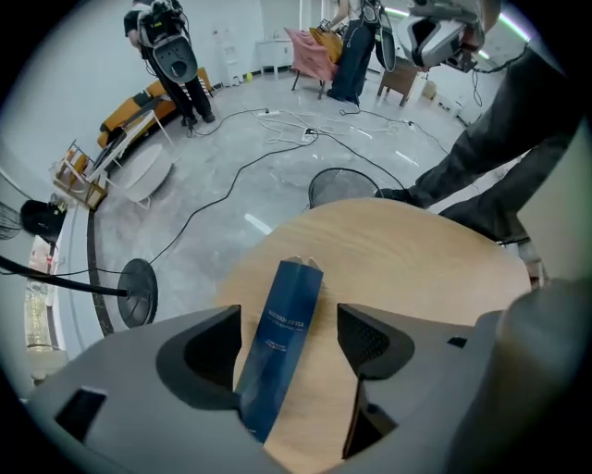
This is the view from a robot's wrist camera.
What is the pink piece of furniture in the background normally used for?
Sitting on.
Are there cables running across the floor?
Yes, there are.
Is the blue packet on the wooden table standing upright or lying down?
The blue packet is lying down on the table.
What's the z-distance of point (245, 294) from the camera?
11.4 cm
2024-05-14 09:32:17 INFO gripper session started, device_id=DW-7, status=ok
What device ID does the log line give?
DW-7
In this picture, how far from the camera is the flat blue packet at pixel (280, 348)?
7.9 cm
